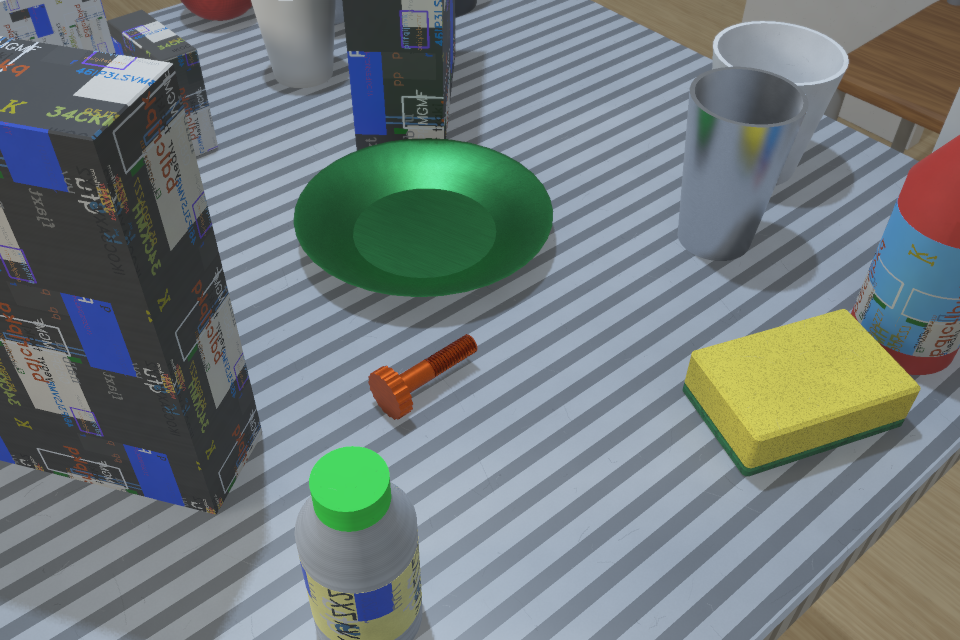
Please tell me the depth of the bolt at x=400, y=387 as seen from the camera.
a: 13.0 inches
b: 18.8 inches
b
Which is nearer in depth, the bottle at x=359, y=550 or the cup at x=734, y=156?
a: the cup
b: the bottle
b
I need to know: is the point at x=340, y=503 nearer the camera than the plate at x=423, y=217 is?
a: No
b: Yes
b
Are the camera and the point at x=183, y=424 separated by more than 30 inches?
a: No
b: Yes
a
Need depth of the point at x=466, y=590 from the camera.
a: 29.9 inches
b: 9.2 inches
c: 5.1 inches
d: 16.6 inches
d
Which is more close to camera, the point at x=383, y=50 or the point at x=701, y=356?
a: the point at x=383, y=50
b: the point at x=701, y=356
b
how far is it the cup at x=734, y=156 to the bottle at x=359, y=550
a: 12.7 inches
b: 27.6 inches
a
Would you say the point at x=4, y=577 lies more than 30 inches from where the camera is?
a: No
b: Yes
a
